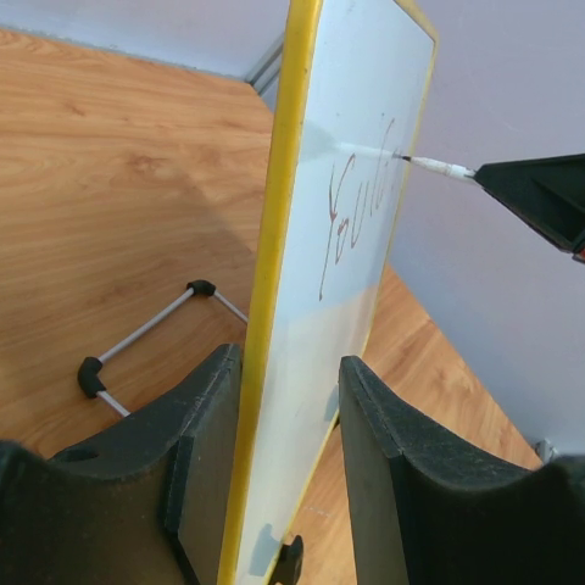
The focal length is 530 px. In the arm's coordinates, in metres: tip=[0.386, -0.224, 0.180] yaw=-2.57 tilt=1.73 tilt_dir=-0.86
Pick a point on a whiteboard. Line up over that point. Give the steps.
Whiteboard: pixel (360, 49)
Going straight down, the gripper lands at: (274, 373)
Error right in the image ≈ -0.028 m, ignoring height (the point only appears right of the landing spot because of the viewpoint)
Error up in the image ≈ 0.061 m
Image right, in the arm's axes = (cos(yaw), sin(yaw)) = (cos(-2.57), sin(-2.57)) = (-0.841, -0.541)
Image up, in the arm's axes = (-sin(yaw), cos(yaw)) = (0.541, -0.841)
Move = error right * image right + error up * image up = -0.028 * (-0.841, -0.541) + 0.061 * (0.541, -0.841) = (0.057, -0.036) m
Goal = tip + move = (0.386, -0.224) + (0.057, -0.036) = (0.443, -0.260) m
Distance to move = sqrt(0.057^2 + (-0.036)^2) = 0.067 m
Already lined up (within 0.02 m)? 0.067 >= 0.02, so no
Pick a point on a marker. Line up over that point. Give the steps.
Marker: pixel (456, 171)
Going straight down, the gripper lands at: (274, 373)
Error right in the image ≈ 0.119 m
Error up in the image ≈ 0.240 m
Image right, in the arm's axes = (cos(yaw), sin(yaw)) = (cos(-2.57), sin(-2.57)) = (-0.841, -0.541)
Image up, in the arm's axes = (-sin(yaw), cos(yaw)) = (0.541, -0.841)
Move = error right * image right + error up * image up = 0.119 * (-0.841, -0.541) + 0.240 * (0.541, -0.841) = (0.030, -0.266) m
Goal = tip + move = (0.386, -0.224) + (0.030, -0.266) = (0.416, -0.490) m
Distance to move = sqrt(0.030^2 + (-0.266)^2) = 0.268 m
Already lined up (within 0.02 m)? 0.268 >= 0.02, so no
